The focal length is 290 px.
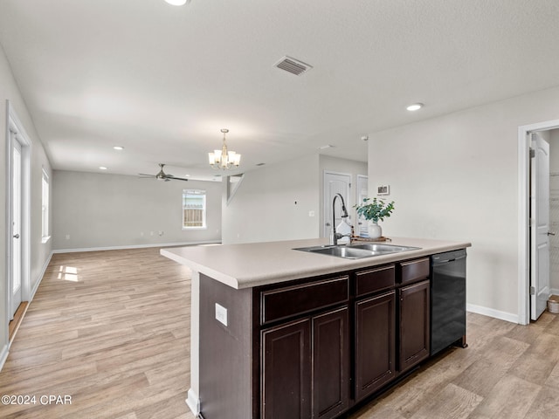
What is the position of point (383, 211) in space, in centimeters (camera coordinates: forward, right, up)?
(276, 99, -2)

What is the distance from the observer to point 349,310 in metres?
1.61

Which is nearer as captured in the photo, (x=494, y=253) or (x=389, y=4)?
(x=389, y=4)

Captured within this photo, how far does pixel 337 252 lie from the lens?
2303mm

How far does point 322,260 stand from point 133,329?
236 centimetres

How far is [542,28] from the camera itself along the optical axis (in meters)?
1.95

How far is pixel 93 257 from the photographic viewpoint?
751 cm

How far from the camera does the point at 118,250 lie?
9047 millimetres

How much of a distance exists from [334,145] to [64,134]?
14.7 ft

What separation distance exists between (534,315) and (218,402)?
11.1ft

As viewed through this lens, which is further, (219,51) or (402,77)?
(402,77)

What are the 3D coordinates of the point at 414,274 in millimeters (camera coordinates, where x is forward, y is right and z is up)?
(2014, 933, -450)

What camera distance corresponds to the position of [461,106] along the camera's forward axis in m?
3.33

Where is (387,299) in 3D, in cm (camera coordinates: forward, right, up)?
(182, 68, -57)

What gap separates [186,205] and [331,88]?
8.71 metres

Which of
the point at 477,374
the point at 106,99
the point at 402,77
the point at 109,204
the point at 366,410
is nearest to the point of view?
the point at 366,410

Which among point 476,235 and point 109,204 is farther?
point 109,204

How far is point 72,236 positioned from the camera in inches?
341

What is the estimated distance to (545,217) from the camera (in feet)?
11.0

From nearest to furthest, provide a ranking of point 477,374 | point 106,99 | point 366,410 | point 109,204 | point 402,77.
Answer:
point 366,410, point 477,374, point 402,77, point 106,99, point 109,204

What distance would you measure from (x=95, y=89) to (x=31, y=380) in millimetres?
2549

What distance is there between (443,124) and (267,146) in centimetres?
289

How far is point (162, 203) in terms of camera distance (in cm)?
1005
